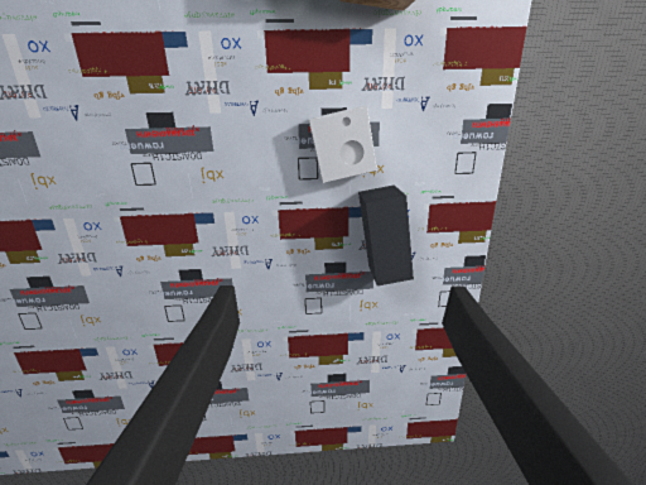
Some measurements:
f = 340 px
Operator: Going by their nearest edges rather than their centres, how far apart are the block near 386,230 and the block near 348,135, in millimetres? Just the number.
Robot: 24
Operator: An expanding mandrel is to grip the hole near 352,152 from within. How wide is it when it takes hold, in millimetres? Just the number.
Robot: 25
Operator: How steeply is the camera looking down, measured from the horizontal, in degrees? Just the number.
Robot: 68
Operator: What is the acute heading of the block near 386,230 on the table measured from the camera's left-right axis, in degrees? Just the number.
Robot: 80
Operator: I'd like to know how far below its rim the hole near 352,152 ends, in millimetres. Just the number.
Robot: 5
